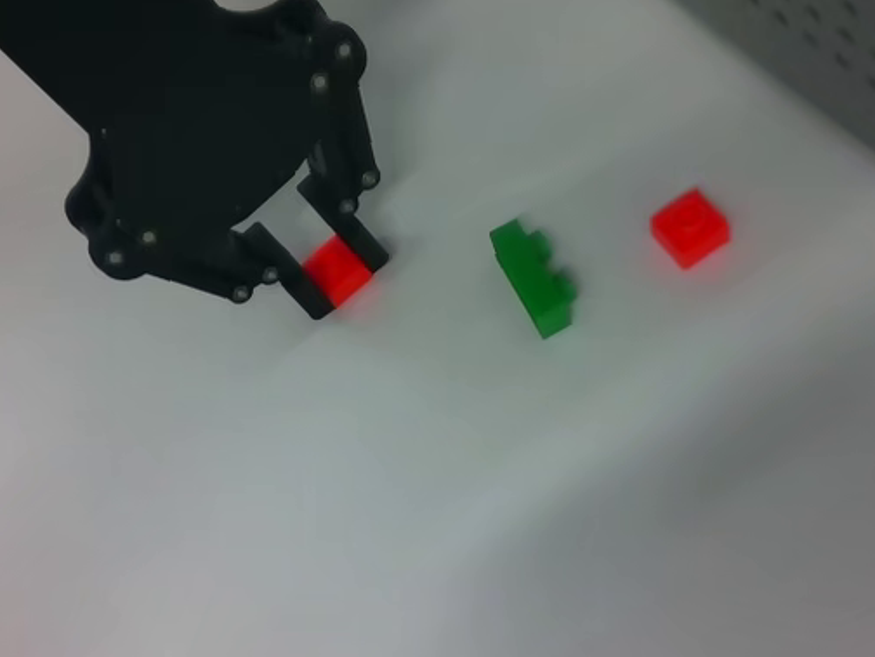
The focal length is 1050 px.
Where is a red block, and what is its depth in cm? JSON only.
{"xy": [691, 228], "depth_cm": 29.4}
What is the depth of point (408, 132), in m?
0.34
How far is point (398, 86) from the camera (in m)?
0.35
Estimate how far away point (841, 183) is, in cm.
29.6
